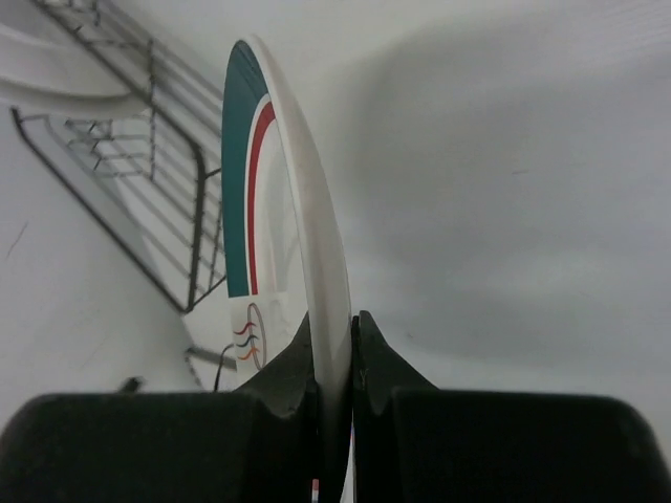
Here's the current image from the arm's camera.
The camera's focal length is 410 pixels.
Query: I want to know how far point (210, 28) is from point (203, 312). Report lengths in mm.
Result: 485 mm
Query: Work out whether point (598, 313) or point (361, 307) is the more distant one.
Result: point (361, 307)
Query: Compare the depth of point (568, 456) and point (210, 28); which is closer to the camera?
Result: point (568, 456)
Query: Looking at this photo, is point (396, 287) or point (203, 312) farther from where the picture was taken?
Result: point (203, 312)
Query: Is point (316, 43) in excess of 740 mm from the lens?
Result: no
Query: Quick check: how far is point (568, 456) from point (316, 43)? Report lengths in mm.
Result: 366 mm
